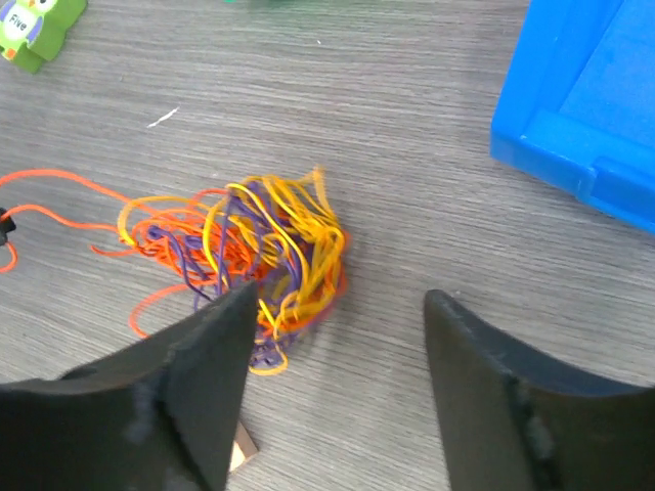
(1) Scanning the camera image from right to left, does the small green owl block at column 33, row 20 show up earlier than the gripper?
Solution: no
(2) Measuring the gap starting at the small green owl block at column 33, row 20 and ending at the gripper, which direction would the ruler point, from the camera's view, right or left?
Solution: right
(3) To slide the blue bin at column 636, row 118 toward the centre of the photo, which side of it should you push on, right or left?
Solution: right
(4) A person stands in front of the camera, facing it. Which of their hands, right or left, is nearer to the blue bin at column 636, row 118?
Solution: left
